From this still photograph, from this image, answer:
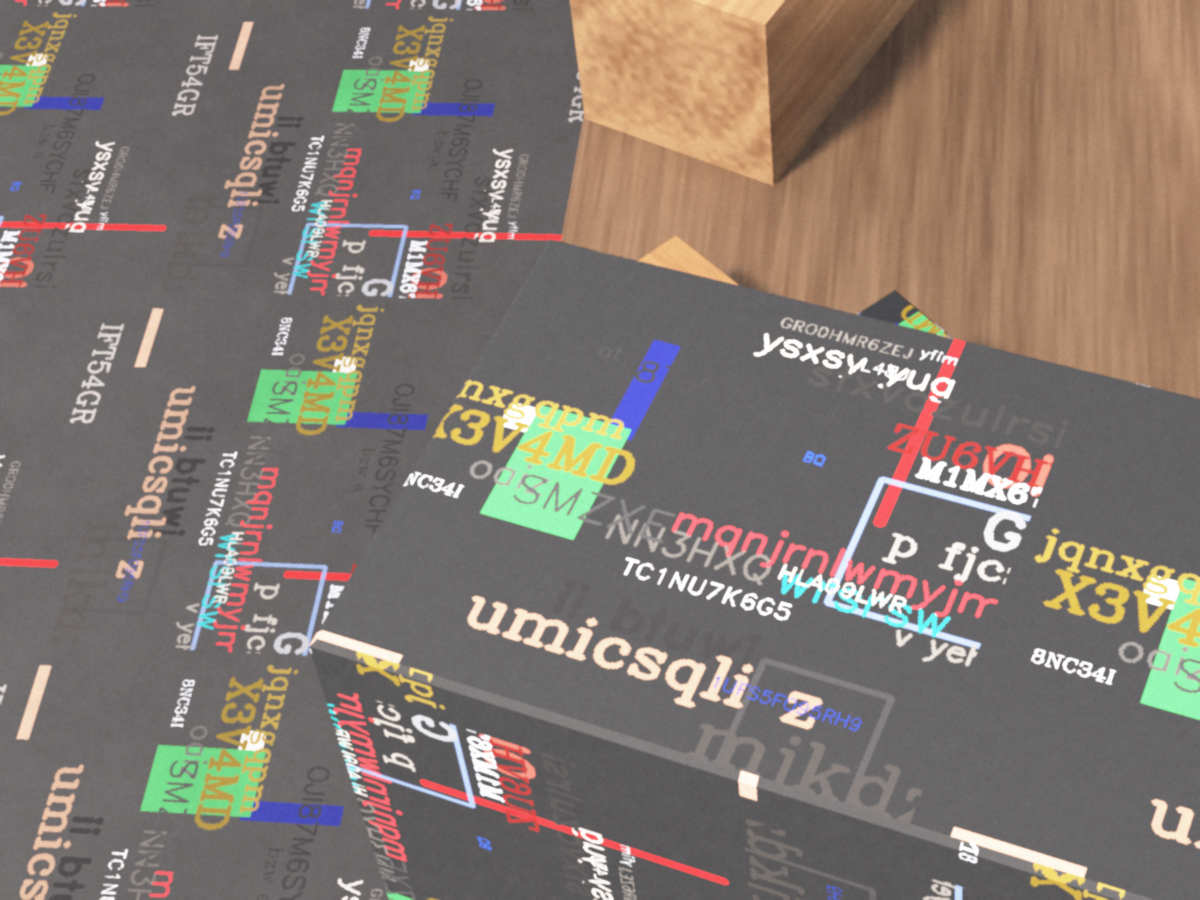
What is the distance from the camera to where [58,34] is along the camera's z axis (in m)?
1.97

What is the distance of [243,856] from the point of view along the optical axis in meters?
1.47

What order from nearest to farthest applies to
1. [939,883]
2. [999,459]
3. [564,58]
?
[939,883] < [999,459] < [564,58]

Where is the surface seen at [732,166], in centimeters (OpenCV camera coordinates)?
(3.3, -7.1, 61.8)

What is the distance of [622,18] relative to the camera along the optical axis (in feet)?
1.97

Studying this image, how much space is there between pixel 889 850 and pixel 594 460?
58 millimetres

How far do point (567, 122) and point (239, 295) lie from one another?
28.2 centimetres

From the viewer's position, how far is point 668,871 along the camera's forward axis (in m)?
0.27

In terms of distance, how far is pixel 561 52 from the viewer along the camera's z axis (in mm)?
1899

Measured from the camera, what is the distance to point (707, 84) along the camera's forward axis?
0.60 m

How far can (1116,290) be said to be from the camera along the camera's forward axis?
583mm

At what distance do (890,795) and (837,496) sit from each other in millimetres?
39

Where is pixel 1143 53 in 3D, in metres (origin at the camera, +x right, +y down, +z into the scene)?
(0.140, -0.102, 0.633)

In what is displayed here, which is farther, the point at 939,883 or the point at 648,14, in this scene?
the point at 648,14

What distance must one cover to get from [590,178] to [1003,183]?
0.338 feet

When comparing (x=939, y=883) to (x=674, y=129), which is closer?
(x=939, y=883)

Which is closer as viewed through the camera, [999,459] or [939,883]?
[939,883]

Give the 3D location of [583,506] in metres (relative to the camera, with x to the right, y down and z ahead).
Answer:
(-0.002, 0.006, 0.275)

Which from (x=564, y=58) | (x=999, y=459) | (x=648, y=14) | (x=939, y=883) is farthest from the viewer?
(x=564, y=58)

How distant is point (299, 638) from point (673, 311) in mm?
1296

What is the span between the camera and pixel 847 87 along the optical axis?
2.081 ft

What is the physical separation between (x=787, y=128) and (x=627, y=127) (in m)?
0.04

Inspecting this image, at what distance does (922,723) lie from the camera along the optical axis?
0.25m
